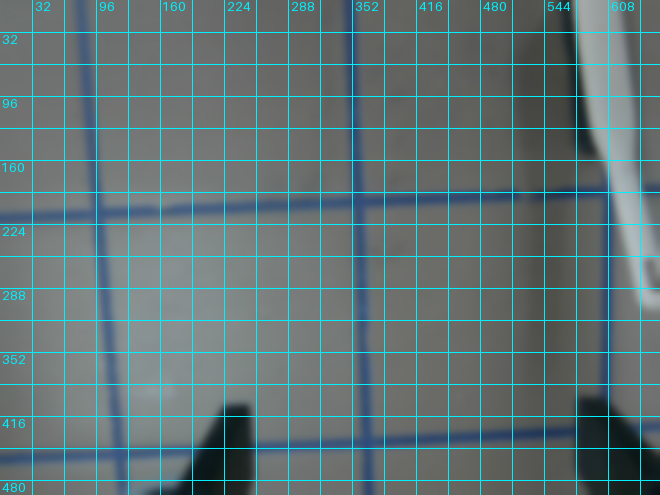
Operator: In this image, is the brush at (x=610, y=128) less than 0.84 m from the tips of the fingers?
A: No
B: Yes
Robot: B: Yes
